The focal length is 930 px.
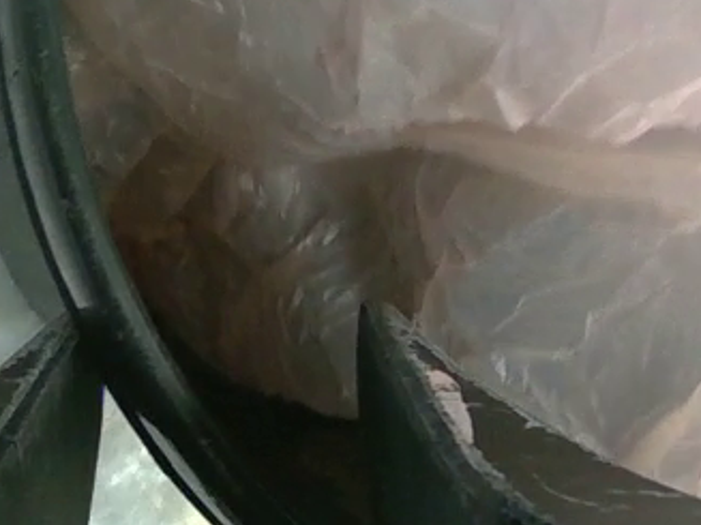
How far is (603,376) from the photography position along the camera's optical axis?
0.158m

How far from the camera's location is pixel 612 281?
15.7 centimetres

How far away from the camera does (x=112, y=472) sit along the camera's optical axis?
0.380 meters

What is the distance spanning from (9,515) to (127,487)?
31.2cm

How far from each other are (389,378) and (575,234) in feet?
0.182

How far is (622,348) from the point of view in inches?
6.16

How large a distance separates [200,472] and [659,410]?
7.4 cm

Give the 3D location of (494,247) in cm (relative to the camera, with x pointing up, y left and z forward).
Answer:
(0.3, -2.4, 16.5)

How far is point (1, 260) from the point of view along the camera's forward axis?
0.360 meters

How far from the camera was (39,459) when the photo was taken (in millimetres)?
97

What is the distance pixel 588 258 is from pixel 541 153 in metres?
0.019

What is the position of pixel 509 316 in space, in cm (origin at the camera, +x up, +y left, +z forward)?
(-0.9, -2.6, 16.4)

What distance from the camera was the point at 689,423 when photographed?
0.501 feet

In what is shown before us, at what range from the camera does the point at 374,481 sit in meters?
0.130

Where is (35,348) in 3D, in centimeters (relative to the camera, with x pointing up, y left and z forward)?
(-1.1, 4.1, 11.7)

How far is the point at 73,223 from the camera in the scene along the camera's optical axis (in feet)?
0.413
